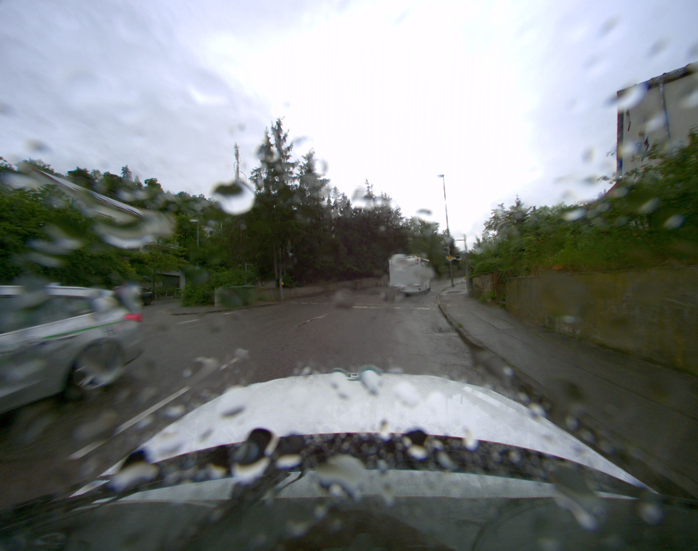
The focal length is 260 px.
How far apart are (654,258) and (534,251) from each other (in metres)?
3.86

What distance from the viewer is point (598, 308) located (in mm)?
4828

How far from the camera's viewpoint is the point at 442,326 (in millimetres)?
7978

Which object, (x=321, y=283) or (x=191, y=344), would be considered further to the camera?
(x=321, y=283)

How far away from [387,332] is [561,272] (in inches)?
171

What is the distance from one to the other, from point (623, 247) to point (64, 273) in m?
28.1

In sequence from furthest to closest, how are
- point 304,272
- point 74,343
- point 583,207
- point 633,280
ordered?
point 304,272
point 583,207
point 633,280
point 74,343

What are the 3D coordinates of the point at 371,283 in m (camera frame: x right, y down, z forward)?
(2.18, 1.14, 32.90)

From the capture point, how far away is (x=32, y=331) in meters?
2.87

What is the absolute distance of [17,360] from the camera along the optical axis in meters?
2.67

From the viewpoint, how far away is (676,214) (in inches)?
160

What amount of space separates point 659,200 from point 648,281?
1.25 metres

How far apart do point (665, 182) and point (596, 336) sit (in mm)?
2681

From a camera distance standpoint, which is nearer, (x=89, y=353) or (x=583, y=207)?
(x=89, y=353)

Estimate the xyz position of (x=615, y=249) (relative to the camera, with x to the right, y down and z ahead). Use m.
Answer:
(5.28, -0.49, 5.27)

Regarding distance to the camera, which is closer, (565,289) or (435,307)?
(565,289)

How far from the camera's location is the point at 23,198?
21001 mm

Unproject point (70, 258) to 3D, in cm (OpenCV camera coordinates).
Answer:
(-1941, -102, 1792)

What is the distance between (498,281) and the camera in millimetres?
10463

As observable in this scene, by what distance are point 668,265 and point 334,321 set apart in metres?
7.40

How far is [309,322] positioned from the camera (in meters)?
8.80

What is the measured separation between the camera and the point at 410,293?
17.7 meters

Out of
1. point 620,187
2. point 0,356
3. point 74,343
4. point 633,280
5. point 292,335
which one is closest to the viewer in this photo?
point 0,356
